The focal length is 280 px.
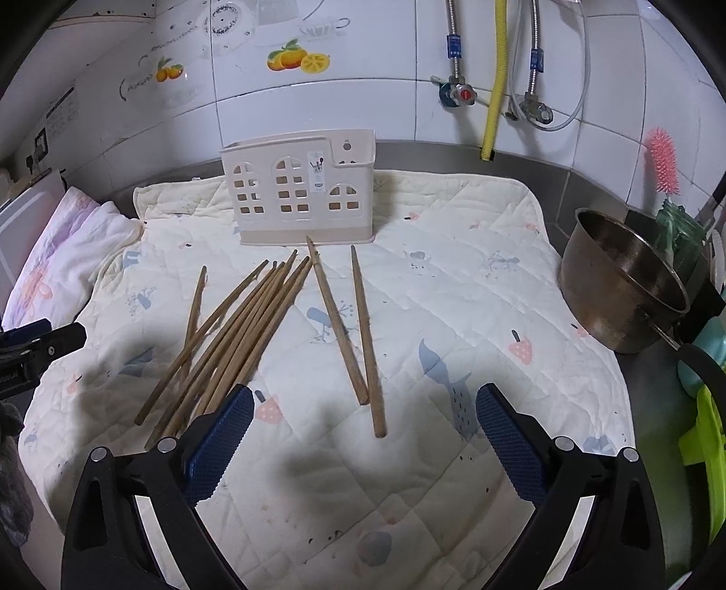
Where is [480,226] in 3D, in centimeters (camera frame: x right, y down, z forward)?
(18.6, -13.0, 40.0)

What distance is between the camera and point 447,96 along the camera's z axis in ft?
1.07

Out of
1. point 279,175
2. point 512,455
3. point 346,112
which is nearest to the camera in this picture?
point 512,455

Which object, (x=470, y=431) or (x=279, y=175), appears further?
(x=279, y=175)

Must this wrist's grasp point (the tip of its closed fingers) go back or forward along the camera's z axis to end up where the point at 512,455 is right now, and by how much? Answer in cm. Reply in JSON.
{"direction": "back", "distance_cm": 5.7}

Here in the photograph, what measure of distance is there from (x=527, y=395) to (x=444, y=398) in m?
0.07

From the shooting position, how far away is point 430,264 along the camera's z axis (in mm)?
322

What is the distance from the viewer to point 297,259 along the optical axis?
33.0 cm

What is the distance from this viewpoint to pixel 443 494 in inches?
5.53

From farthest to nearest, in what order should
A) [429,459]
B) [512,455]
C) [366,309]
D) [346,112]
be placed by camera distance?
[346,112] → [366,309] → [429,459] → [512,455]

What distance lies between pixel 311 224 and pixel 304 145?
0.342 feet

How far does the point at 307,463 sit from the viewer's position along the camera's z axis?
0.524 feet

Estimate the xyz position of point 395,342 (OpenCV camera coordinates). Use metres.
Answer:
(0.028, 0.029, 0.235)

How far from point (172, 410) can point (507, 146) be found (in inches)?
23.08

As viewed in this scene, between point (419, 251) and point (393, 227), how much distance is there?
72mm

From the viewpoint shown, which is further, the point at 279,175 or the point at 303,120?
the point at 303,120

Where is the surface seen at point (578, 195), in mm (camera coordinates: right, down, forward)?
(395, -206, 364)

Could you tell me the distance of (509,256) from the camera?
33.5 cm

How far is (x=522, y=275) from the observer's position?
303 millimetres

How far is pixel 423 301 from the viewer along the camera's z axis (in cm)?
27.4

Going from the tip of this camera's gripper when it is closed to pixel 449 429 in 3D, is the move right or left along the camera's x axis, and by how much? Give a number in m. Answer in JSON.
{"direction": "right", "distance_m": 0.059}

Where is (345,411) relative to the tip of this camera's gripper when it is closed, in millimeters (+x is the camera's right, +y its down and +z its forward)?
(-13, 37, 60)

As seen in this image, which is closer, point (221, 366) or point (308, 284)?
point (221, 366)

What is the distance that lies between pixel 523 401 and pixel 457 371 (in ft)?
0.20

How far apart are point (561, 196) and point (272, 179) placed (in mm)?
507

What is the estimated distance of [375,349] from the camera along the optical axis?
9.10 inches

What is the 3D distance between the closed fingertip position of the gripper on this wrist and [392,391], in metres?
0.08
